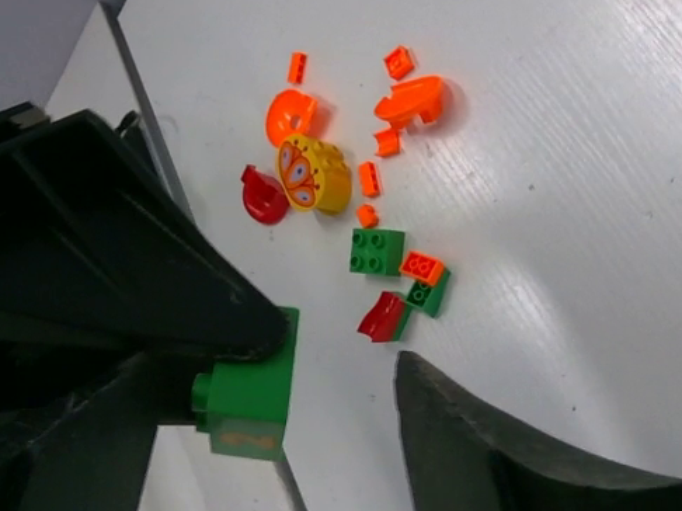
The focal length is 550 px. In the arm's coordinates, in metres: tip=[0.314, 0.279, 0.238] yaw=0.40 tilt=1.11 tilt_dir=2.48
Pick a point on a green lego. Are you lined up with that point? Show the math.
Green lego: at (240, 400)
Where the gripper would land if lowered straight down: (277, 362)
Error right in the image ≈ 0.009 m, after correcting for the viewing angle (in raw pixels, the point is left of the landing spot)
Error up in the image ≈ -0.007 m
Image right, in the arm's axes = (cos(yaw), sin(yaw)) = (cos(0.40), sin(0.40)) = (0.921, 0.389)
Image up, in the arm's axes = (-sin(yaw), cos(yaw)) = (-0.389, 0.921)
Move = error right × image right + error up × image up = 0.009 × (0.921, 0.389) + (-0.007) × (-0.389, 0.921) = (0.011, -0.003) m
New position = tip + move = (0.314, 0.279) + (0.011, -0.003) = (0.325, 0.276) m
Length of the move = √(0.011² + (-0.003)²) = 0.011 m
Lined up (within 0.02 m)? 0.011 < 0.02, so yes
